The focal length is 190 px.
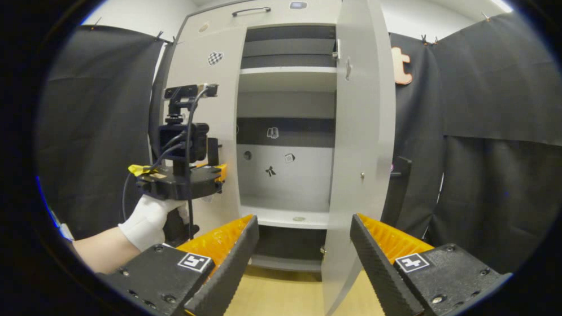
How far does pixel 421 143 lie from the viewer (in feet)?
2.068

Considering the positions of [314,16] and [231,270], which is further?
[314,16]

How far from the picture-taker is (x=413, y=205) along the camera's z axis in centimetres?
68.1

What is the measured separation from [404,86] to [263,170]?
2.397 ft

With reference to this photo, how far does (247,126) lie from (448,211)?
1059mm

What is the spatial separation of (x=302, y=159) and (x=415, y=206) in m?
0.636

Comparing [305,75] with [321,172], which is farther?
[321,172]

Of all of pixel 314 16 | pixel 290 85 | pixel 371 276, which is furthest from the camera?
pixel 290 85

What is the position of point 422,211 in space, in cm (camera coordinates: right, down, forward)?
(70.8, 33.2, 68.1)

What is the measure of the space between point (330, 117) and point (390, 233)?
1.888 feet

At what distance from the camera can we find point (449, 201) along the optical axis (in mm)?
581

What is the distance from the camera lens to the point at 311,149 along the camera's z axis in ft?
2.130

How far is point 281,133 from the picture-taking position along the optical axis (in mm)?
652

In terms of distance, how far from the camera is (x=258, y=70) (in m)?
0.395

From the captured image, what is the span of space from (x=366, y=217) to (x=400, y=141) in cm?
68.4

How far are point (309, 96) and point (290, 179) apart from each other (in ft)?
1.159

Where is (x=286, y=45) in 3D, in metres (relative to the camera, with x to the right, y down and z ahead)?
(0.005, -0.428, 0.506)

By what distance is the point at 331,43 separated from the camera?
18.05 inches

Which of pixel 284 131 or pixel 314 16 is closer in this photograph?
pixel 314 16

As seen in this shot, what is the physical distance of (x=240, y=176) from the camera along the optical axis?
703 mm

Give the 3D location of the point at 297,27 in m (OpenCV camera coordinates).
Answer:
(0.031, -0.406, 0.378)

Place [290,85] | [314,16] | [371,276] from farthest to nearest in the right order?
1. [290,85]
2. [314,16]
3. [371,276]

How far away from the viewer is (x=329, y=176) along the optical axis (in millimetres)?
658
